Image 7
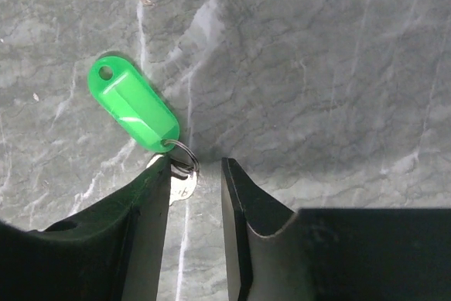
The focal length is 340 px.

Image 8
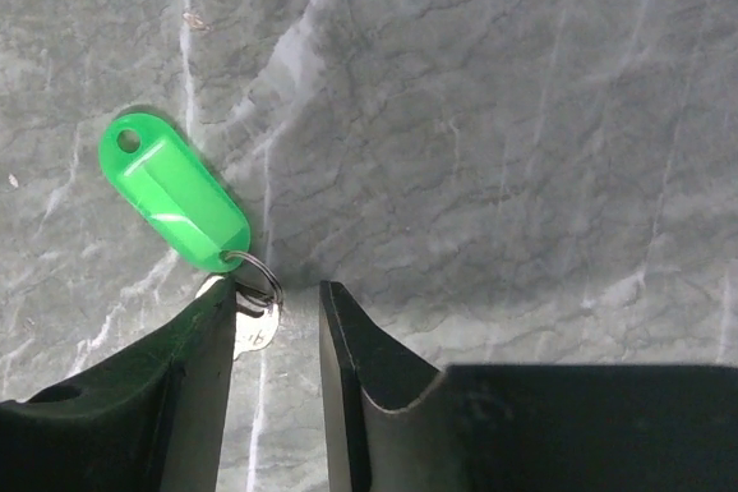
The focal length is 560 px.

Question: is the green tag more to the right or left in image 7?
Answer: Left.

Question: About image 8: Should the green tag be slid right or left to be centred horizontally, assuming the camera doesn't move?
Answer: Right.

